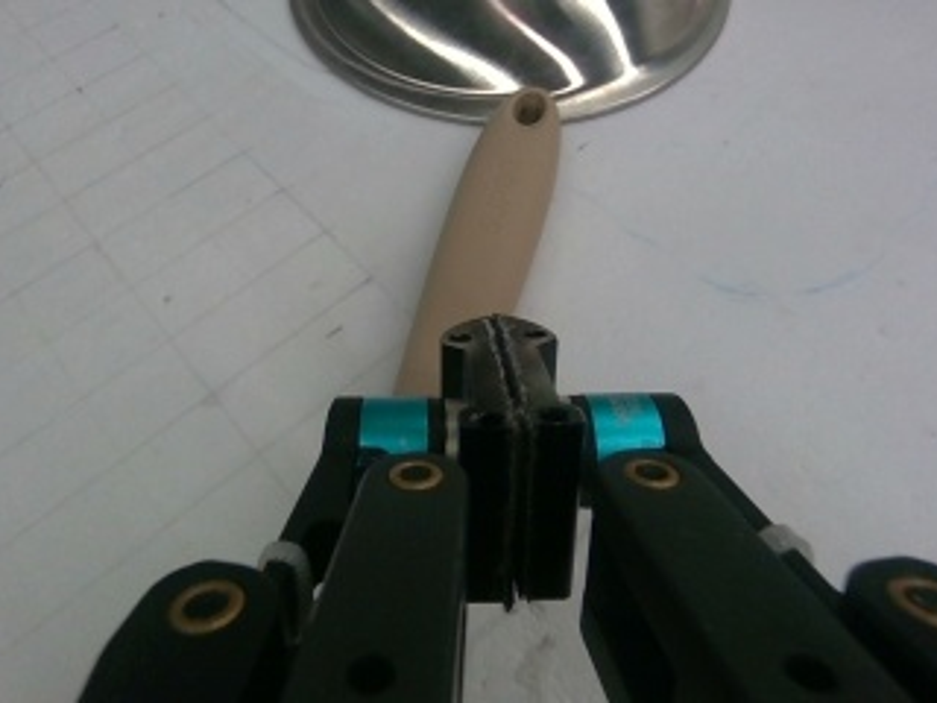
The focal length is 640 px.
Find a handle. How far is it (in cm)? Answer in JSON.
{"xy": [493, 224], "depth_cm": 15.2}
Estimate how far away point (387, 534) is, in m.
0.061
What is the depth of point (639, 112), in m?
0.183
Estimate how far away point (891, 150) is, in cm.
17.4
